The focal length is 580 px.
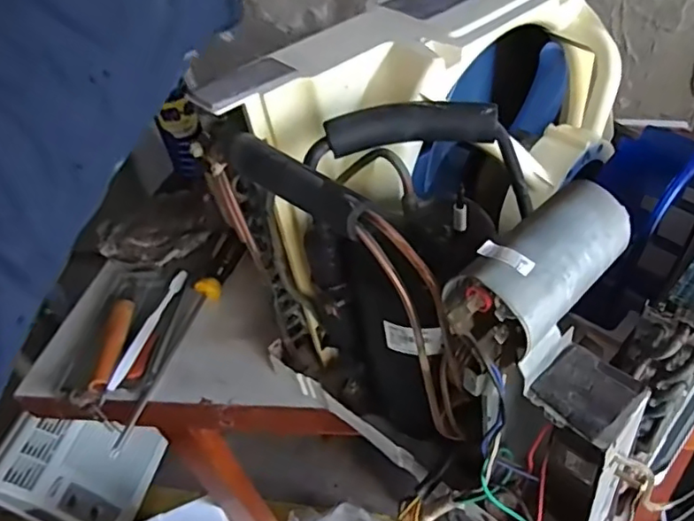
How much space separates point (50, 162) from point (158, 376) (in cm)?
40.3

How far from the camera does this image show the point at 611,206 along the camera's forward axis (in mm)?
304

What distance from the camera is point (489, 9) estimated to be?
469 millimetres

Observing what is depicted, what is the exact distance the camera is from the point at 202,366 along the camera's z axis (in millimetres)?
643

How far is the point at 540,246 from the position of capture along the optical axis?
0.28 metres

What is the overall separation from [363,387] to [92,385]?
10.62 inches

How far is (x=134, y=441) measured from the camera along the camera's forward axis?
1.32 m

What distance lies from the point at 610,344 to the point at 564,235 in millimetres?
155

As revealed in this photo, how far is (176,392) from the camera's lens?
62.6 centimetres

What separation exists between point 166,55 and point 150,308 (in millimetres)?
433

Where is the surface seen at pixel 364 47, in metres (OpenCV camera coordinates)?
(0.019, -0.150, 0.439)

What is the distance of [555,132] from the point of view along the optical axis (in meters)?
0.48

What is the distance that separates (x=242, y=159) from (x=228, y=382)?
30.4 centimetres

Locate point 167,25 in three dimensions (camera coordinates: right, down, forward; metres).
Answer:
(-0.078, -0.108, 0.311)

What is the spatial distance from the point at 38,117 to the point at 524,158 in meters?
0.32

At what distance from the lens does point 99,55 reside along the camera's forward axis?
28.1 cm

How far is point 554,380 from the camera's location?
0.973 ft

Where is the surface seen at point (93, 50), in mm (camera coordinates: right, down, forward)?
(-98, -84, 278)
